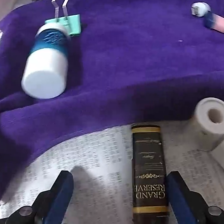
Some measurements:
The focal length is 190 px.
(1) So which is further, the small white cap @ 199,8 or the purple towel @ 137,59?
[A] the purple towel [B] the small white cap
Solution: [B] the small white cap
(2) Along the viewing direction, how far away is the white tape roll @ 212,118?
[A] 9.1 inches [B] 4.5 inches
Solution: [B] 4.5 inches
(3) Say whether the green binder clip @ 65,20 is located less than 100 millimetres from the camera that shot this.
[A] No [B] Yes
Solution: [A] No
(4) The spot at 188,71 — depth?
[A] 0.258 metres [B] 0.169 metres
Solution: [B] 0.169 metres
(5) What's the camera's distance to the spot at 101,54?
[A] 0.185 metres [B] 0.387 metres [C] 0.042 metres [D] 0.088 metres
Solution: [A] 0.185 metres
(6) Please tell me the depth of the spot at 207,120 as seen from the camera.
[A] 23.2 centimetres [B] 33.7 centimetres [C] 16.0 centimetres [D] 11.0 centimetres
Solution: [D] 11.0 centimetres
